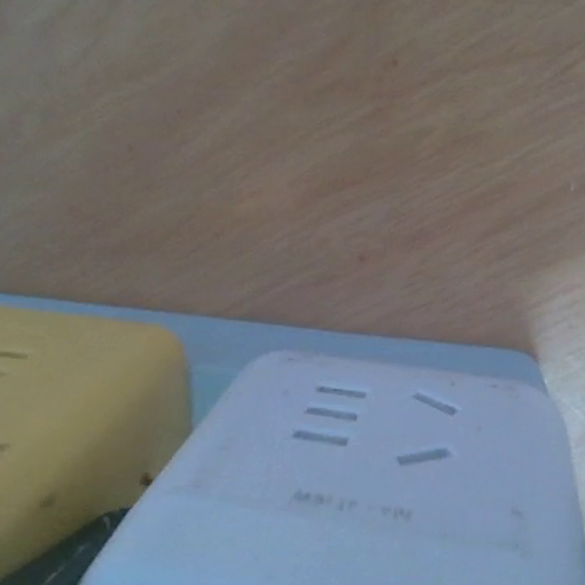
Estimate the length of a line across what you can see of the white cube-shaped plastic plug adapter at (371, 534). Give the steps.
Physical size ≈ 5.6 cm
Edge pixels: (114, 534), (582, 534)
Apparent size = 582 − 114 = 468 px
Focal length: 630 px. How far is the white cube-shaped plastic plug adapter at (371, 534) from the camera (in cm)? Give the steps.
Distance = focal length × physical size / apparent size = 630 × 5.6 / 468 = 7.5 cm
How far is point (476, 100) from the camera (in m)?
0.119
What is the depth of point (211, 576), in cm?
6.6
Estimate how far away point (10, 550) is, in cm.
7.3
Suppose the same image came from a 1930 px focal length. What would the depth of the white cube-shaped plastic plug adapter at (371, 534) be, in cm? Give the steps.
Distance = focal length × physical size / apparent size = 1930 × 5.6 / 468 = 23.1 cm
